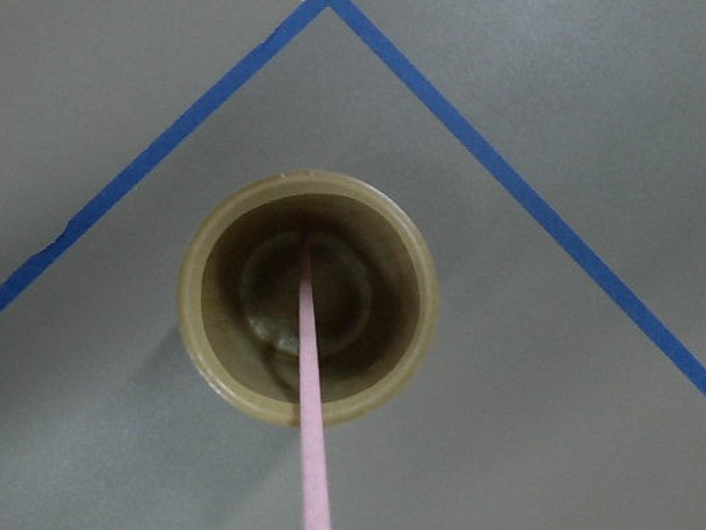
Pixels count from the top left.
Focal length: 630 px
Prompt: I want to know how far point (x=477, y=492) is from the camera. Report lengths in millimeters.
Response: ~329mm

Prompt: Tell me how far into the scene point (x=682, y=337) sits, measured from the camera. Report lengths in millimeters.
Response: ~339mm

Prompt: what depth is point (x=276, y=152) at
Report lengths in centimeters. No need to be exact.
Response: ~33cm

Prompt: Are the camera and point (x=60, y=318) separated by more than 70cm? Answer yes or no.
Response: no

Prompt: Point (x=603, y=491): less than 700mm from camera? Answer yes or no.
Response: yes

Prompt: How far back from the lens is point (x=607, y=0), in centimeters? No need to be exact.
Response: ~34cm

